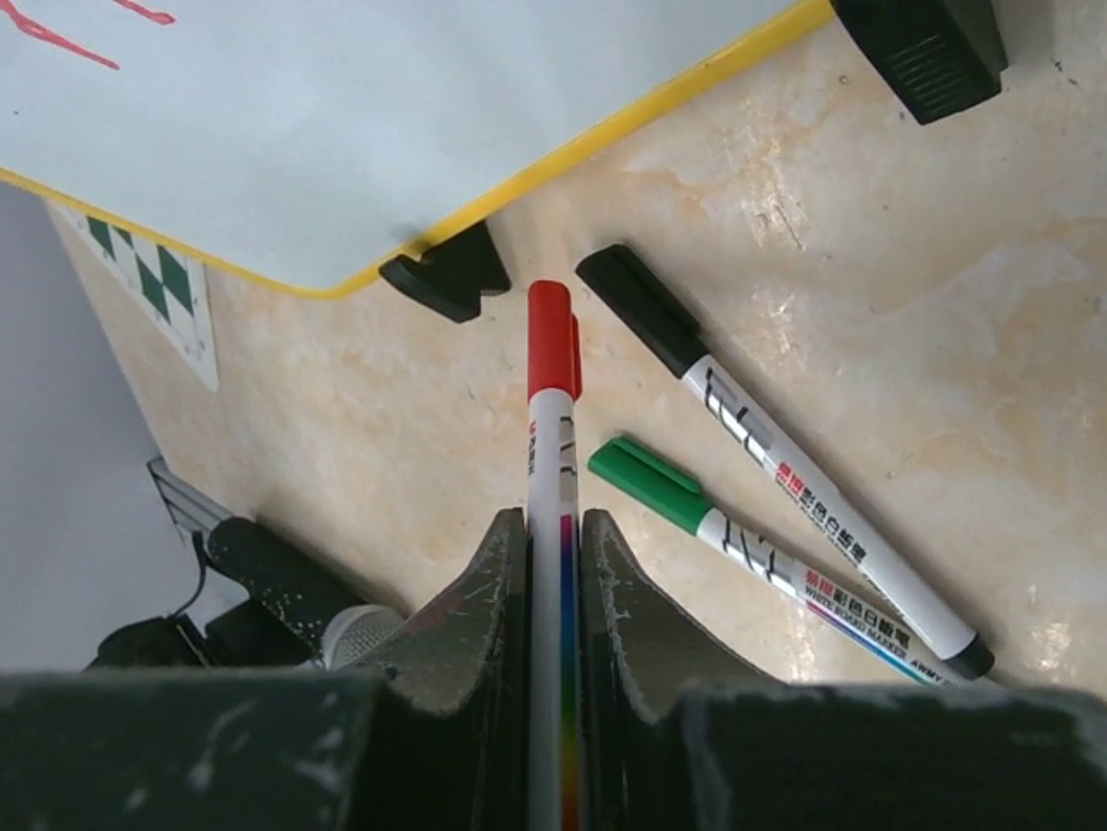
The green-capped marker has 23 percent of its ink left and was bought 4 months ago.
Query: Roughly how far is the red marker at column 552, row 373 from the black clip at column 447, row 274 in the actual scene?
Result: About 66 mm.
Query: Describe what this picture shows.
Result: A gripper holds a red-capped marker above a mottled cream surface, with a black-capped marker and a green-capped marker lying nearby and a yellow-edged white board at the top.
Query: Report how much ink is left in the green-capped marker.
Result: The green-capped marker has 23 percent of its ink left.
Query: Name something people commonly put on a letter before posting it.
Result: A postage stamp
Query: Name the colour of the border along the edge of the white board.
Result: Yellow
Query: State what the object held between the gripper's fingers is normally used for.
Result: Writing on a whiteboard
